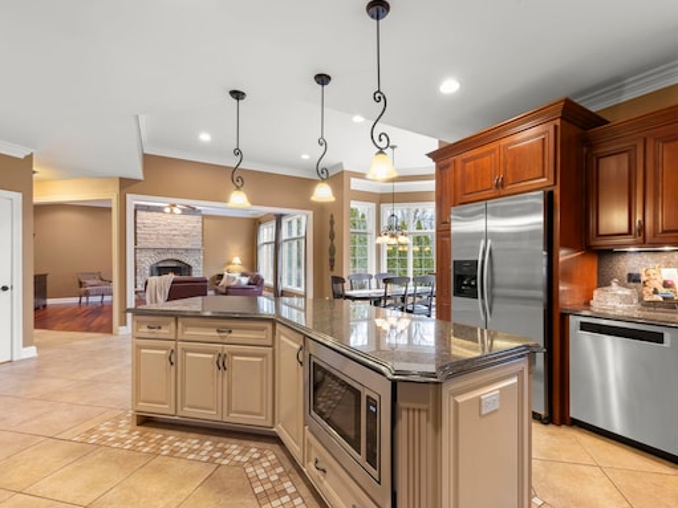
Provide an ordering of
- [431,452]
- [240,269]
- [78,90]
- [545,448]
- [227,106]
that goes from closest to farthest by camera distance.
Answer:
1. [431,452]
2. [545,448]
3. [78,90]
4. [227,106]
5. [240,269]

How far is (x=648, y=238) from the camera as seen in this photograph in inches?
94.0

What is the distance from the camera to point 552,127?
2617 mm

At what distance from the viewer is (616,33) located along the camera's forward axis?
2.21 m

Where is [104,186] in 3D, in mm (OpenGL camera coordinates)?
(-3850, 1106, -6149)

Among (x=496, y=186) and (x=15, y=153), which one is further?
(x=15, y=153)

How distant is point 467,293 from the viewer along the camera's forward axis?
3.15 metres

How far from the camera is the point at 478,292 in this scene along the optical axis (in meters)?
3.02

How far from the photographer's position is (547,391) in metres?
2.61

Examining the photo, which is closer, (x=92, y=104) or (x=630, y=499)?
(x=630, y=499)

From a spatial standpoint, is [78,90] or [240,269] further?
[240,269]

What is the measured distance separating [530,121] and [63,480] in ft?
12.8

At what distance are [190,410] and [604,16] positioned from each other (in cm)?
365

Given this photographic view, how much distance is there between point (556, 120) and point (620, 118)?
31.0 inches

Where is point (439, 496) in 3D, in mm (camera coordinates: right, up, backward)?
(342, -819, -1161)

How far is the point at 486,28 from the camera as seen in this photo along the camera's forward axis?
2.21 m

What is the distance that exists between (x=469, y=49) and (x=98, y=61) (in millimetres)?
2684

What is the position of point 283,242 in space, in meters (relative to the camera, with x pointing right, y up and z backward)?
(-1.51, 0.32, -9.97)

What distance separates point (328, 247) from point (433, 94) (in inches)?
179

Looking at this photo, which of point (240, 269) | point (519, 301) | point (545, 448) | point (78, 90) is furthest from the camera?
point (240, 269)

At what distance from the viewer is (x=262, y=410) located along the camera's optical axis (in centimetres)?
234

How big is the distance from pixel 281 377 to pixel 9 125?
13.6 feet

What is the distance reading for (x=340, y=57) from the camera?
8.46 feet
